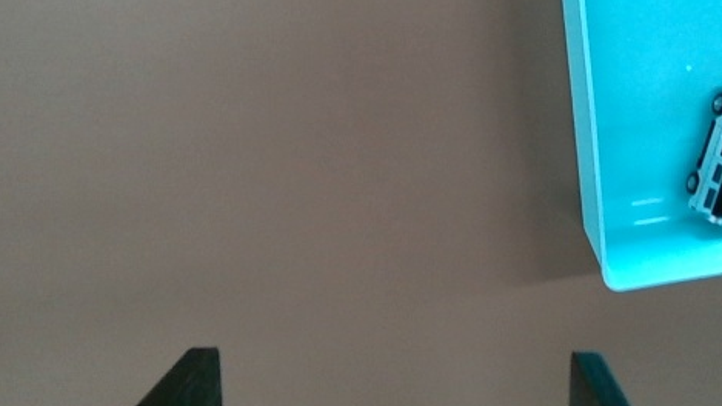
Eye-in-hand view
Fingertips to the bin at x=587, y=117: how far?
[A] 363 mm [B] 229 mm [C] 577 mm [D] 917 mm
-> A
